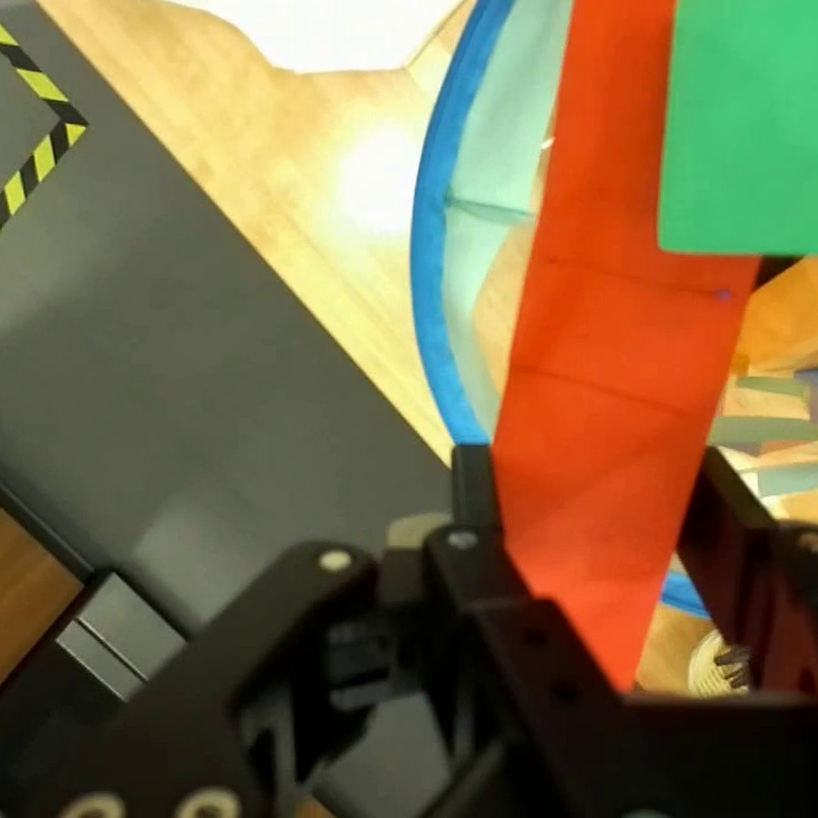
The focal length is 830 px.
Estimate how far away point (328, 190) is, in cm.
56.5
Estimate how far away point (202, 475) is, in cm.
231.3
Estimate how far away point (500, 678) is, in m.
0.088
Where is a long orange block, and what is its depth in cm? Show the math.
Pixel: (628, 319)
Opposite edges: (518, 320), (731, 359)
Size in pixels = sqrt((731 - 518)^2 + (359 - 320)^2) = 217 px
Real size ≈ 3.6 cm
Depth = focal length * real size / size in pixels = 830 * 3.6 / 217 = 13.8 cm
